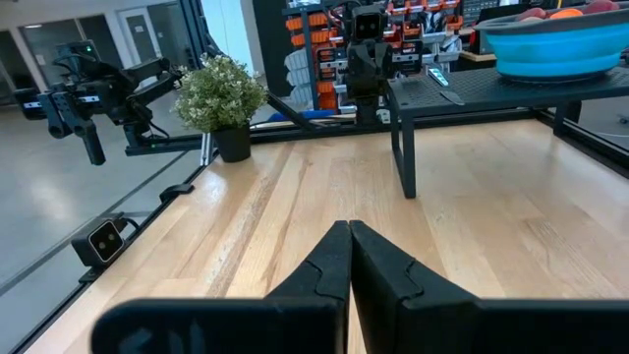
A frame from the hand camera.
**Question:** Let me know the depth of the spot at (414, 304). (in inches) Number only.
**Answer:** 2.1

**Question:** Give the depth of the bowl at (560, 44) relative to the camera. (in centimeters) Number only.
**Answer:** 38.3

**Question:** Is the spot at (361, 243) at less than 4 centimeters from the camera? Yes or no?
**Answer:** no

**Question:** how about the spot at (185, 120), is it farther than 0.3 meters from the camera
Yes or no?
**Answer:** yes

